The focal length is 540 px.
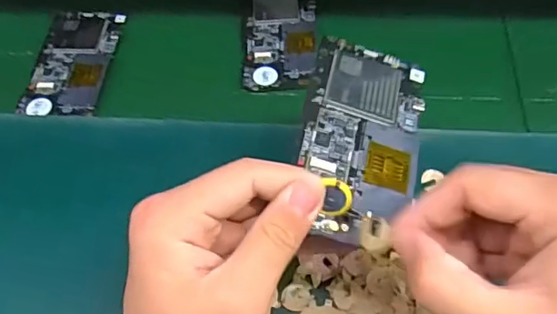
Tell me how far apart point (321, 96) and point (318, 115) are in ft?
0.04

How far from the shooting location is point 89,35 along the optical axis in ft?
1.57

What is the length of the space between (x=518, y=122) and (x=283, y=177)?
239 millimetres

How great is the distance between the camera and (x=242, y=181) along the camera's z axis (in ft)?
0.80

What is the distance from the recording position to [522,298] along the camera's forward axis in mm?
203

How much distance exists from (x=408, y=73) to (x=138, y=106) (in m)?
0.23

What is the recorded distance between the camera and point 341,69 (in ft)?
1.01

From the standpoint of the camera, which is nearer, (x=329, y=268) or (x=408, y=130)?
(x=408, y=130)

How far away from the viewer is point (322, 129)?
0.943 ft

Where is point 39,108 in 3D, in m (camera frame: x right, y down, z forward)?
(-0.193, -0.039, 0.437)

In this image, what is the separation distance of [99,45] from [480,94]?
0.32m

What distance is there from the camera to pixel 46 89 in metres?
0.45

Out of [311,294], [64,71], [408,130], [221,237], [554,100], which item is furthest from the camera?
[64,71]

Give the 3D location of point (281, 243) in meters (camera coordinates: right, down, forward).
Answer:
(0.001, 0.038, 0.237)

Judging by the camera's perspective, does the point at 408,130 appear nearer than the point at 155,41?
Yes

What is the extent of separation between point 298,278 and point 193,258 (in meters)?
0.12

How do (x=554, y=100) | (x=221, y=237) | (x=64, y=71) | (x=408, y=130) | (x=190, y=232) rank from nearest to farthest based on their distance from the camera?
(x=190, y=232) → (x=221, y=237) → (x=408, y=130) → (x=554, y=100) → (x=64, y=71)

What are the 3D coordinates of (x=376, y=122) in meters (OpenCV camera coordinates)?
(0.054, -0.019, 0.296)

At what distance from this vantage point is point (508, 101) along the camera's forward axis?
416mm

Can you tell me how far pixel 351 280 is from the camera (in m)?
0.33

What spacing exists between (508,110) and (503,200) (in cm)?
22.1

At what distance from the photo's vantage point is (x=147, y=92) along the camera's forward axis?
18.09 inches

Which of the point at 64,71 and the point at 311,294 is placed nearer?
the point at 311,294
